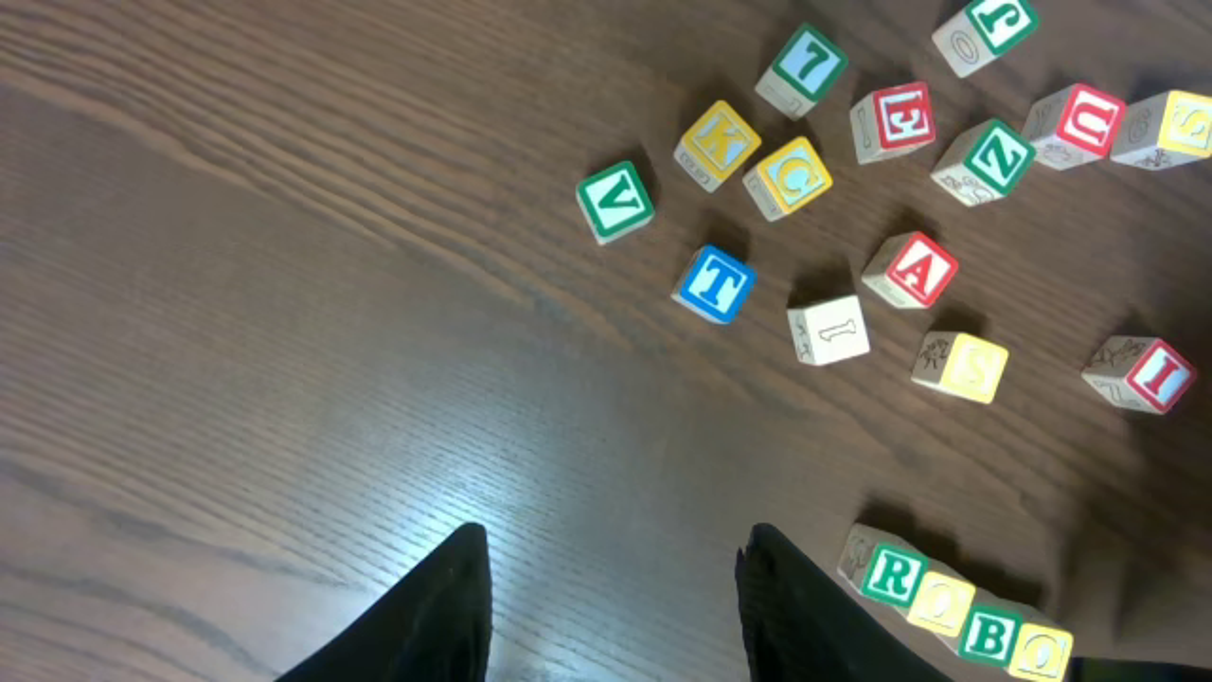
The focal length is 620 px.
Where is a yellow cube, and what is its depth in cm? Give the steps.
Pixel: (722, 141)
Endpoints: (694, 125), (736, 167)
Size in pixels = sqrt((736 - 694)^2 + (167 - 125)^2) = 59 px
Actual size: about 2.9 cm
Distance = focal length * actual size / size in pixels = 620 * 2.9 / 59 = 30.5 cm
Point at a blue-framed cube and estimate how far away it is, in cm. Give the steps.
Pixel: (712, 290)
Endpoints: (688, 269), (743, 302)
Size in pixels = sqrt((743 - 688)^2 + (302 - 269)^2) = 64 px
Actual size: about 3.2 cm
Distance = focal length * actual size / size in pixels = 620 * 3.2 / 64 = 31.0 cm
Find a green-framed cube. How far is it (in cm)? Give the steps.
Pixel: (612, 196)
Endpoints: (600, 173), (630, 233)
Size in pixels = sqrt((630 - 600)^2 + (233 - 173)^2) = 67 px
Actual size: about 3.2 cm
Distance = focal length * actual size / size in pixels = 620 * 3.2 / 67 = 29.6 cm
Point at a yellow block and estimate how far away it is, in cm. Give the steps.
Pixel: (944, 597)
Endpoints: (932, 629), (952, 576)
Size in pixels = sqrt((952 - 932)^2 + (629 - 576)^2) = 57 px
Actual size: about 3.0 cm
Distance = focal length * actual size / size in pixels = 620 * 3.0 / 57 = 32.6 cm
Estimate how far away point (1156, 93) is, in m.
0.342
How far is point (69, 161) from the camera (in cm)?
32.1
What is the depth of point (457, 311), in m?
0.333
